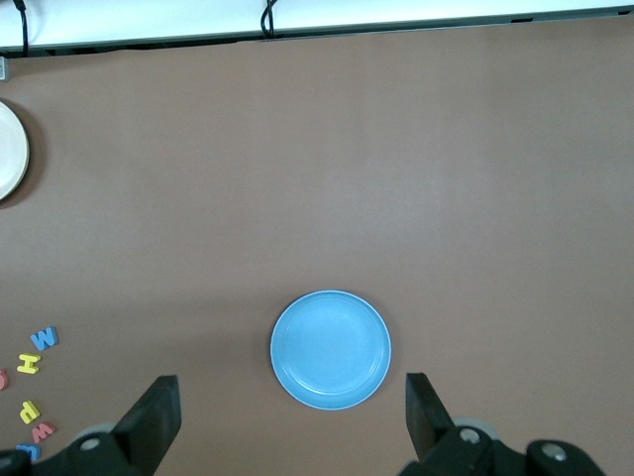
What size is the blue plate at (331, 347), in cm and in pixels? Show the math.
Physical span: about 19.7 cm
Opposite edges: (270, 350), (390, 350)
Apparent span = 390 - 270 = 120 px
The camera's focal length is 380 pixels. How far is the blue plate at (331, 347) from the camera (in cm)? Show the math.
Depth = focal length * physical span / apparent span = 380 * 19.7 / 120 = 62.4 cm
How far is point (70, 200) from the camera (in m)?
0.667
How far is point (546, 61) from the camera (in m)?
0.642
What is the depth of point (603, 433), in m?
0.632
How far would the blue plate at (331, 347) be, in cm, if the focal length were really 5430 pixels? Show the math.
Depth = focal length * physical span / apparent span = 5430 * 19.7 / 120 = 891.4 cm
